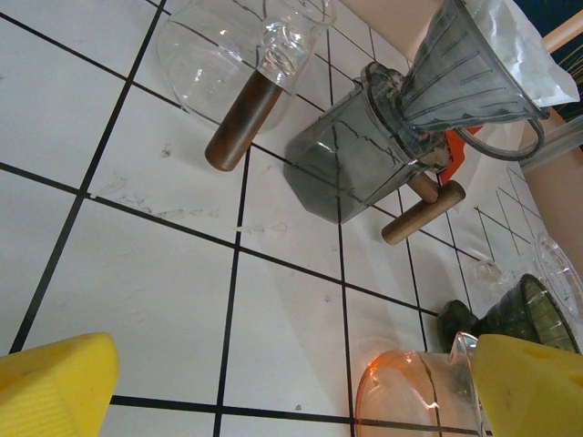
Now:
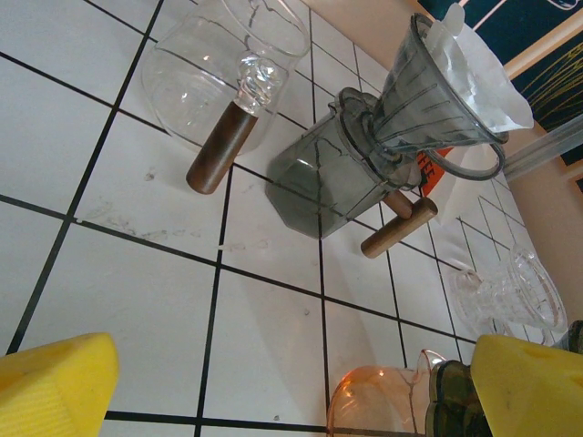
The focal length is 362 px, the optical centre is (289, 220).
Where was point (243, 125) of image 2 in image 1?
[267, 96]
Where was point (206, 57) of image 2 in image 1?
[222, 32]
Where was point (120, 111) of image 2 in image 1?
[135, 84]
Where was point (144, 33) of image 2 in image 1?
[158, 5]
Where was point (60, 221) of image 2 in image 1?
[73, 196]
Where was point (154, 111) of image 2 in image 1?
[169, 86]
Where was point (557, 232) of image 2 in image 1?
[575, 225]
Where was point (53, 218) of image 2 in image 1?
[65, 193]
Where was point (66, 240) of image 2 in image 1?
[79, 217]
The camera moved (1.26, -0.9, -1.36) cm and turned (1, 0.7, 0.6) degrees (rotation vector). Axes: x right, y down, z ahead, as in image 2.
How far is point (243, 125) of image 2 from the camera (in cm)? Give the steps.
Same point in image 1: (267, 96)
Lens distortion: small
Without the rotation = (267, 96) rotated by (-1, -0.7, -0.6) degrees = (261, 103)
Shift in y = 103 − 125 = -22 px
Pixels from centre = 103 − 220 = -117 px
Depth = (focal length × move down − pixels from centre × move ahead) / shift = (362 × (-0.9) − (-117) × (-1.36)) / (-22) = (-325.8 − 159.12) / (-22) = -484.92 / (-22) = 22.0 cm
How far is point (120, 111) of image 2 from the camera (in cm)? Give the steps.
Same point in image 1: (135, 84)
Lens distortion: small
Without the rotation = (135, 84) rotated by (-1, -0.7, -0.6) degrees = (129, 92)
Shift in y = 92 − 111 = -19 px
Pixels from centre = 92 − 220 = -128 px
Depth = (focal length × move down − pixels from centre × move ahead) / shift = (362 × (-0.9) − (-128) × (-1.36)) / (-19) = (-325.8 − 174.08) / (-19) = -499.88 / (-19) = 26.3 cm
